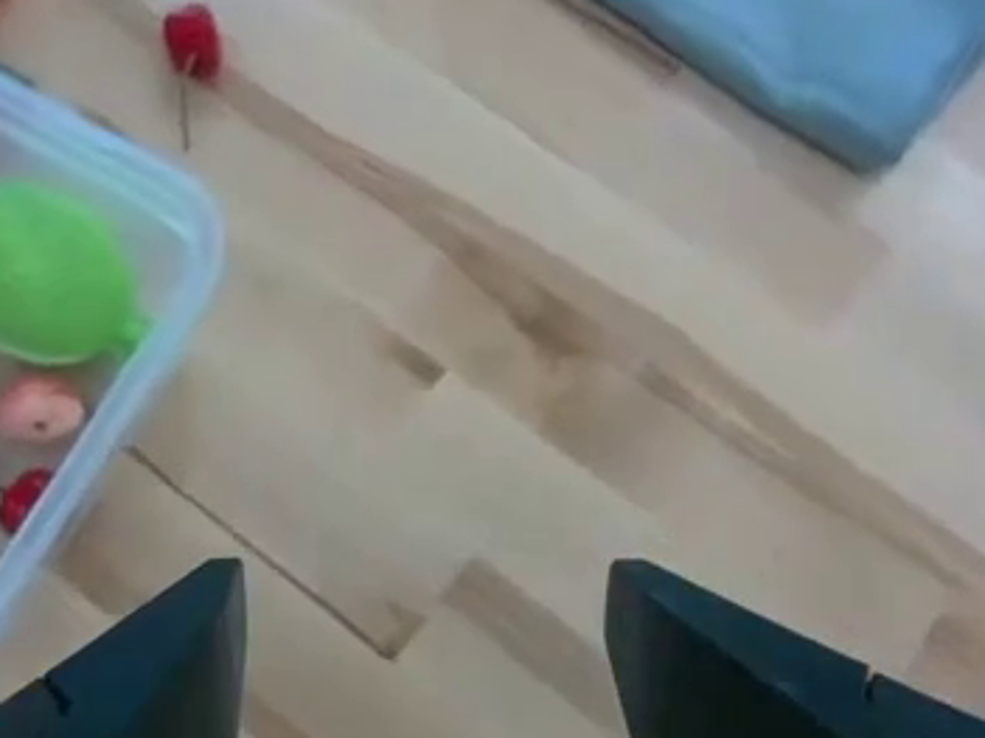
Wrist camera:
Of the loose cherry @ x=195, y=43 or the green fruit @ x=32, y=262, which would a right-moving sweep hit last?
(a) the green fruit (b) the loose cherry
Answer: (b) the loose cherry
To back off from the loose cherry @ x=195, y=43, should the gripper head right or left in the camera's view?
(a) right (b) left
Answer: (a) right
